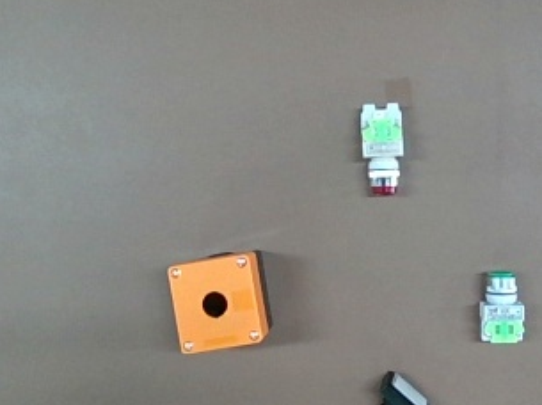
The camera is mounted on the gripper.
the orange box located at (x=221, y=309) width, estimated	0.077 meters.
